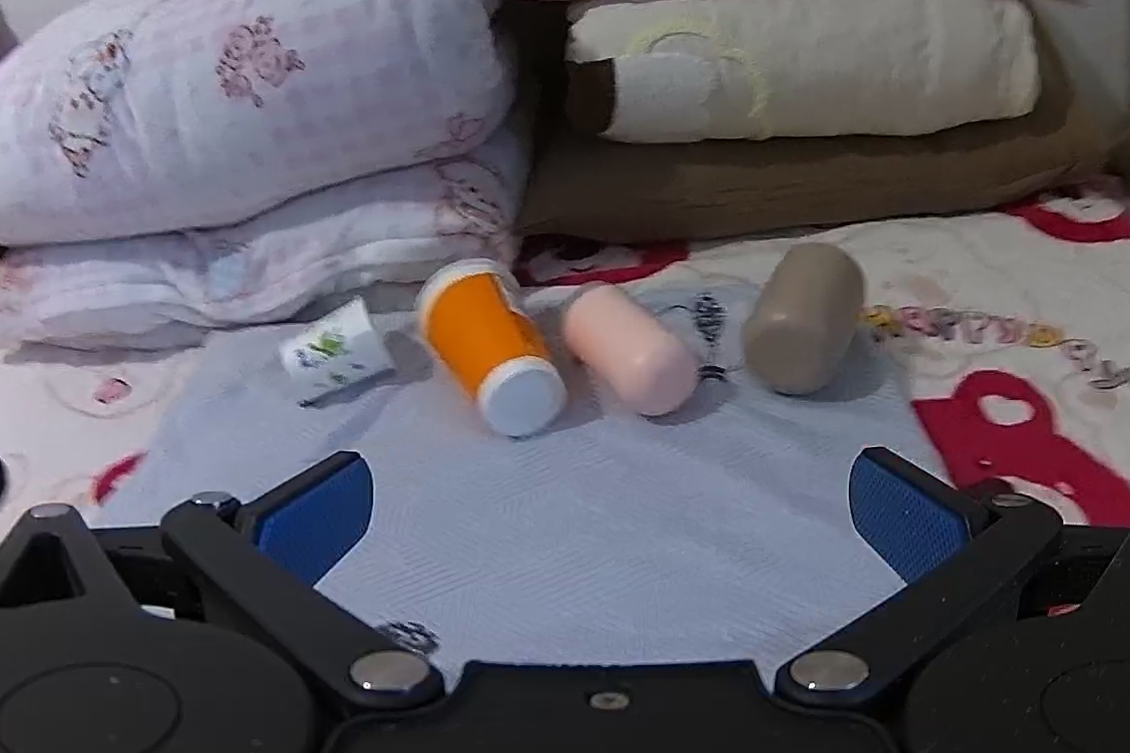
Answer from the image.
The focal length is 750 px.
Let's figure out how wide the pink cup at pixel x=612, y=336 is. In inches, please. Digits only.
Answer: 2.2
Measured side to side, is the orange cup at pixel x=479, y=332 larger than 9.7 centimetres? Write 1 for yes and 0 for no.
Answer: 0
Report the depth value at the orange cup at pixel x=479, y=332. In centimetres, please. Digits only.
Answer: 53.0
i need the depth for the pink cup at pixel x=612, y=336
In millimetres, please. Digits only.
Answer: 525
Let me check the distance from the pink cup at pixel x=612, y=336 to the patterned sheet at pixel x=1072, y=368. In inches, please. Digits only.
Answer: 15.0
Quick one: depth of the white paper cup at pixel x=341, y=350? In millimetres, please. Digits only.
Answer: 556
